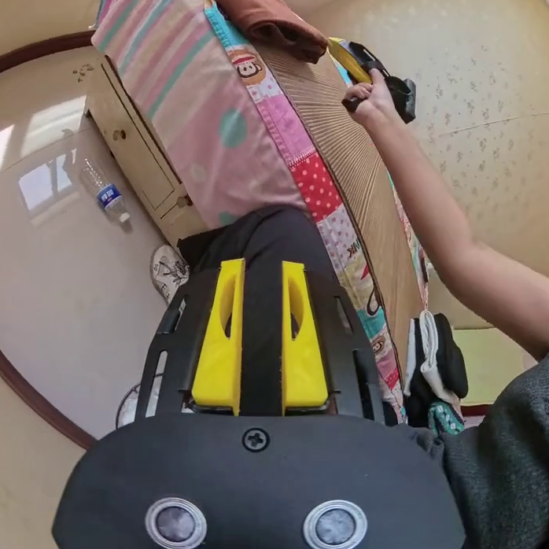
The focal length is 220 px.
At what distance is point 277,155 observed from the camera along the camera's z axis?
0.343 metres

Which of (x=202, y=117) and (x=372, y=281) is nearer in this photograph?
(x=202, y=117)

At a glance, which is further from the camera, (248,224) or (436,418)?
(436,418)

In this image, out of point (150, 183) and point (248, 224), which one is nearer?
point (248, 224)

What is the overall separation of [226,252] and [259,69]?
1.089ft

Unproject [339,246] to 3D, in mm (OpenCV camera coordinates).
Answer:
(127, -54, 423)

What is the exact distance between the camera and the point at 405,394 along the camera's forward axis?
84.0cm

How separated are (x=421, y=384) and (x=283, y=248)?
0.952 metres

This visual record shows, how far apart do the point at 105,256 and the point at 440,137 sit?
2188mm

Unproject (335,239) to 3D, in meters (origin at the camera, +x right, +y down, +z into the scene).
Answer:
(0.117, -0.067, 0.415)

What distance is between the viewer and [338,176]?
0.415 m

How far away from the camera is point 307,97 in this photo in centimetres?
39.2

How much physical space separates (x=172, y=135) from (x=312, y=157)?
31.8 centimetres

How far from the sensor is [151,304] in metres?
0.731

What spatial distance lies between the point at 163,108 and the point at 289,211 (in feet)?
1.205

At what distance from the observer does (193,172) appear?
45.2 centimetres

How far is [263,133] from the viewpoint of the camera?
1.067 feet

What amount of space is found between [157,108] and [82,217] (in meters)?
0.440

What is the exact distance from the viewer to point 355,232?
444 mm

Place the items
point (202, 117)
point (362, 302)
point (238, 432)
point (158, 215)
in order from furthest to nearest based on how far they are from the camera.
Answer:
1. point (158, 215)
2. point (362, 302)
3. point (202, 117)
4. point (238, 432)

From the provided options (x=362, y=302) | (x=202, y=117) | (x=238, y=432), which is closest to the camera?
(x=238, y=432)

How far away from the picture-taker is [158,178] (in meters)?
0.555

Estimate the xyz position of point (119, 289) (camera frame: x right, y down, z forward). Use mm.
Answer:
(-522, 52, 637)
